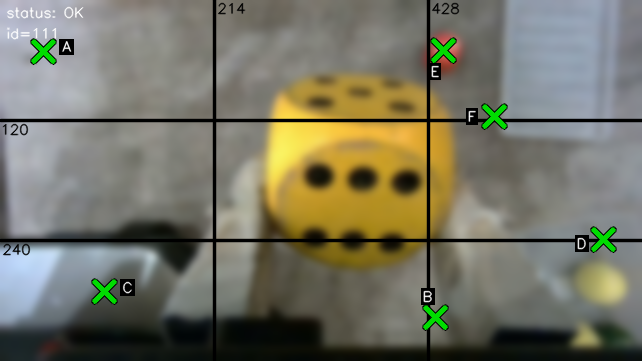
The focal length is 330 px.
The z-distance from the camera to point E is 533 mm.
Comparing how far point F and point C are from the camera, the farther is point F.
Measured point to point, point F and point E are 154 mm apart.
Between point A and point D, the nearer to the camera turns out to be point D.
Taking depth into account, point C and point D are 750 mm apart.
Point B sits 577 mm from the camera.
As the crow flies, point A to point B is 907 mm.
